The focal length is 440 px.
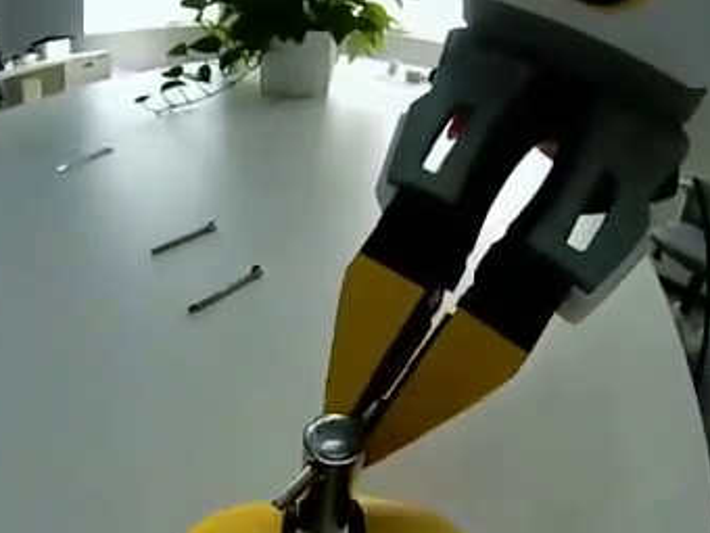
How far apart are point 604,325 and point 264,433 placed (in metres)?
0.222

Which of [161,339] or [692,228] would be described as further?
[692,228]

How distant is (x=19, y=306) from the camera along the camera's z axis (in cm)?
19.8

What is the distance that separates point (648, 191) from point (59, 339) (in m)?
0.248

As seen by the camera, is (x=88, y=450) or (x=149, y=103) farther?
(x=149, y=103)

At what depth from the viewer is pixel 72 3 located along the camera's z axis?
3.052 meters

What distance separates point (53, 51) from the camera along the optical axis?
267.9 cm

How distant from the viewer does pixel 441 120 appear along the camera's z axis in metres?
0.122

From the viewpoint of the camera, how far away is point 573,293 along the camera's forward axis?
0.105 m

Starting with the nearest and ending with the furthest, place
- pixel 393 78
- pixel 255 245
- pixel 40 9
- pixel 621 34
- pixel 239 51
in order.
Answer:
pixel 621 34
pixel 255 245
pixel 239 51
pixel 393 78
pixel 40 9

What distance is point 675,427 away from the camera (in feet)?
0.596

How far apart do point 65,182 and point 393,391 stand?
39.2cm

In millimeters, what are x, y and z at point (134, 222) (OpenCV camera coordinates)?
(-158, -34, 292)

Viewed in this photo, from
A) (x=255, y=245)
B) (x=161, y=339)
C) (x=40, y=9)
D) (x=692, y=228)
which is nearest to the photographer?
(x=161, y=339)

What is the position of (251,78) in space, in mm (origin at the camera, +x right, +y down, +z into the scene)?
(-219, -420, 901)

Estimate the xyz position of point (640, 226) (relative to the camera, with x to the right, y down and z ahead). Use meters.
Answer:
(0.077, -0.012, 0.102)

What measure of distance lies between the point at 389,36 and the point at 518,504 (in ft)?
8.129

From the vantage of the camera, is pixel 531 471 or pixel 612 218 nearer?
pixel 612 218

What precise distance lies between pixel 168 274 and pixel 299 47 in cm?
58.8

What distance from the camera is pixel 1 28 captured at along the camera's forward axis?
10.971ft

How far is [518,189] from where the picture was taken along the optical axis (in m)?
0.463

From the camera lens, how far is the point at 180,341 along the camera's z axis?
0.195 metres

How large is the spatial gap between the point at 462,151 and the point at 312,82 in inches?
27.85
